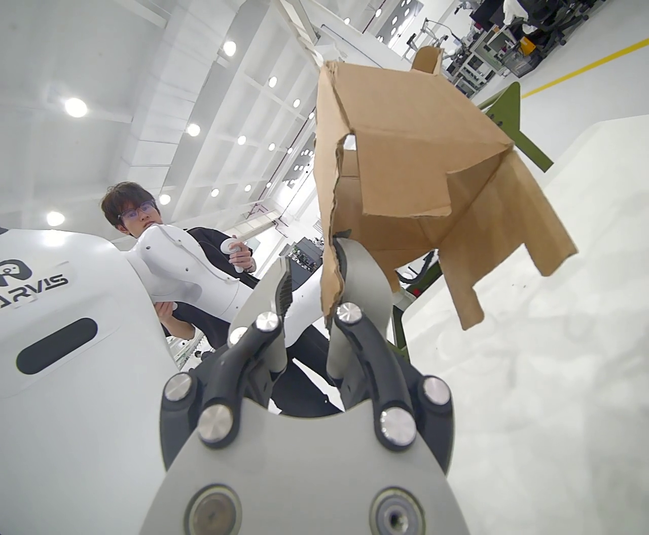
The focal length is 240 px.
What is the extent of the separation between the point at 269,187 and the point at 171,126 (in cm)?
304.3

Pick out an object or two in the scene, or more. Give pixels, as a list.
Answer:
- carton (406, 126)

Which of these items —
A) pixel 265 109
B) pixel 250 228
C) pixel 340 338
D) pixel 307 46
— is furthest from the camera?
pixel 250 228

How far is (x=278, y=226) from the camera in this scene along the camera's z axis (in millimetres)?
5941

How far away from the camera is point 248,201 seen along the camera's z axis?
5949 mm

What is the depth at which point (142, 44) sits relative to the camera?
7.503 feet

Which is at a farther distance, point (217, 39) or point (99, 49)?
point (217, 39)

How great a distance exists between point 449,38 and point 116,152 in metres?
6.10

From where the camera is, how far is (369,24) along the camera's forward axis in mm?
4961

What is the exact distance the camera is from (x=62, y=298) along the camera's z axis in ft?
0.70

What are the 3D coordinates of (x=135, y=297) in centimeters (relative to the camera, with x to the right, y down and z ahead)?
(-22.6, 5.1, 29.0)

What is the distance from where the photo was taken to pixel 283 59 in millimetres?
4087

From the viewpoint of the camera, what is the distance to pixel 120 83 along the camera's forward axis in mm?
2377

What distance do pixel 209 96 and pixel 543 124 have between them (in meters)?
3.86

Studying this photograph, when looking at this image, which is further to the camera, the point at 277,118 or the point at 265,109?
the point at 277,118

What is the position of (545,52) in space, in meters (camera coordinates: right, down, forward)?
(2.916, -2.627, 2.764)

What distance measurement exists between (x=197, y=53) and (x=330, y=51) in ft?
7.37

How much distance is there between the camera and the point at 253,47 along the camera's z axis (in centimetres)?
340.1
